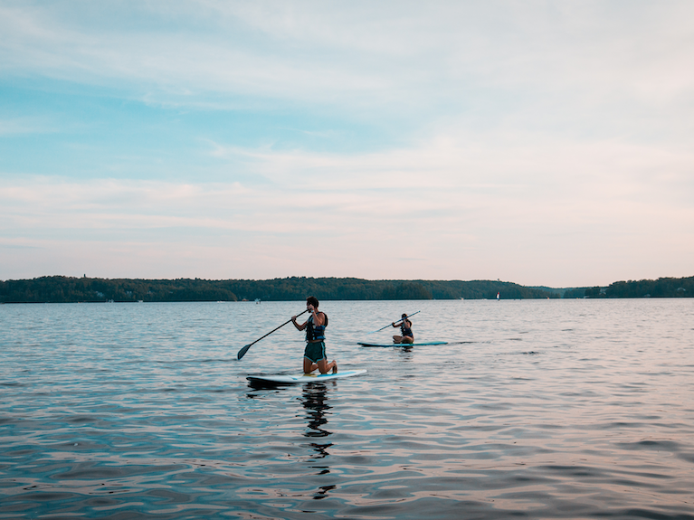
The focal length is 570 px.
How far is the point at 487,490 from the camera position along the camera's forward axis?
705 centimetres

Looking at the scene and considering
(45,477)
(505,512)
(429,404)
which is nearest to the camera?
(505,512)

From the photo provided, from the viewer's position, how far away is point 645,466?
26.6ft

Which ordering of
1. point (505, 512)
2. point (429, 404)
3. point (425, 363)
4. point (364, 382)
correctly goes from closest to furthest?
1. point (505, 512)
2. point (429, 404)
3. point (364, 382)
4. point (425, 363)

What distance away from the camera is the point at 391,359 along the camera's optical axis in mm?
23403

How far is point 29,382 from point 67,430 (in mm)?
7610

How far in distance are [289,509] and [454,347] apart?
23.0m

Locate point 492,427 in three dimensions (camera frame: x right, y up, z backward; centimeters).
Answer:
(273, -314, -1062)

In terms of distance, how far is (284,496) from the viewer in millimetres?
6847

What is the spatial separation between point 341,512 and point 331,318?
6886cm

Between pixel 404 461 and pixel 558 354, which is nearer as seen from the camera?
pixel 404 461

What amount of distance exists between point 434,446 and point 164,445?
4445 mm

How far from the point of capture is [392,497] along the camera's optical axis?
679 cm

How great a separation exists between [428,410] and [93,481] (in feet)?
23.2

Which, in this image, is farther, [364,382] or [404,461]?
[364,382]

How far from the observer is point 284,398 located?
47.0 ft

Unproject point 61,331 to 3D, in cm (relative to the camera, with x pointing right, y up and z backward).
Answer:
(-2304, -578, -4573)

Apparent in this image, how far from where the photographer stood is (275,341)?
111ft

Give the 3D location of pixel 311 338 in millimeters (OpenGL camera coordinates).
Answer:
(-1069, -2392, -17171)

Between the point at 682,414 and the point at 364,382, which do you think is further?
the point at 364,382

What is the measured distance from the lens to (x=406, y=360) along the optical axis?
75.5 feet

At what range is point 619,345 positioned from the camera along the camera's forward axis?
29425 mm

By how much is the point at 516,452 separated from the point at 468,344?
22.4 m
